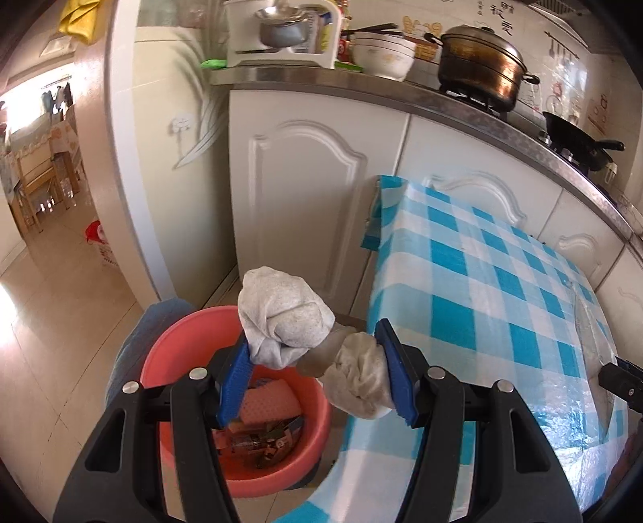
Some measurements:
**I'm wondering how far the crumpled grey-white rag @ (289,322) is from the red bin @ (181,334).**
246 millimeters

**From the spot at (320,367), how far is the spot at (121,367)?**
303 millimeters

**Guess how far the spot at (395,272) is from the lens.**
265 millimeters

